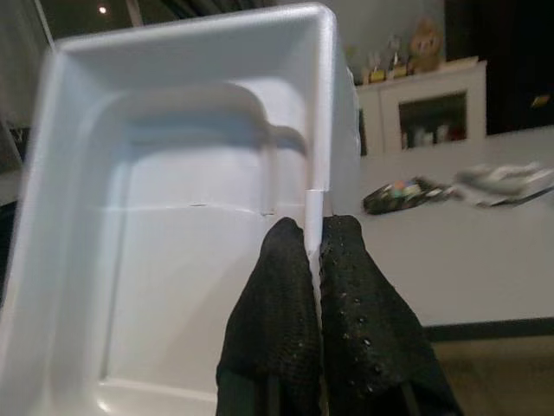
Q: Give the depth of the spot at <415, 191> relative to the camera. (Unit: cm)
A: 49.6 cm.
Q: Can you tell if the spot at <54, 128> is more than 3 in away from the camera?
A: Yes.
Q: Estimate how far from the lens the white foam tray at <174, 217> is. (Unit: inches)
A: 5.2 in.
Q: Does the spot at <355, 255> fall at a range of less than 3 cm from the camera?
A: No.
